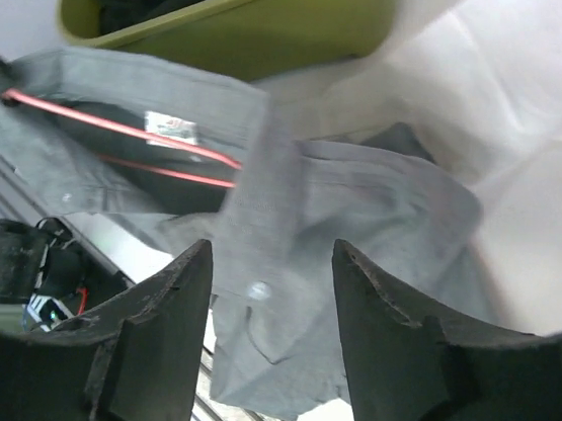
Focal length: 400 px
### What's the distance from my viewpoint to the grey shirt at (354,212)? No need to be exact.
23 centimetres

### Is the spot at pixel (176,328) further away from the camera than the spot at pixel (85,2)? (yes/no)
no

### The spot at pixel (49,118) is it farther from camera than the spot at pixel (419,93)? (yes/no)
no

